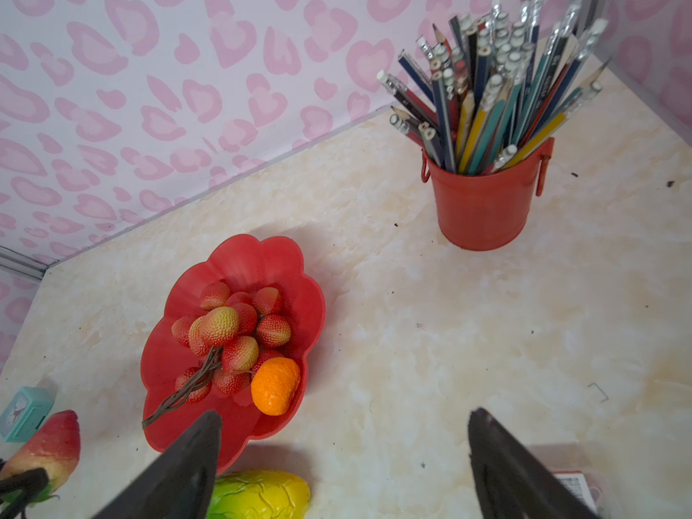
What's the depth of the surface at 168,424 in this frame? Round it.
about 32 centimetres

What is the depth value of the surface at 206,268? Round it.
about 40 centimetres

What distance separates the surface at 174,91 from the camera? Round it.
about 44 centimetres

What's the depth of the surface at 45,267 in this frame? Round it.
about 72 centimetres

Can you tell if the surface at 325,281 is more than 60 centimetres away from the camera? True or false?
false

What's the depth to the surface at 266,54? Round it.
about 42 centimetres

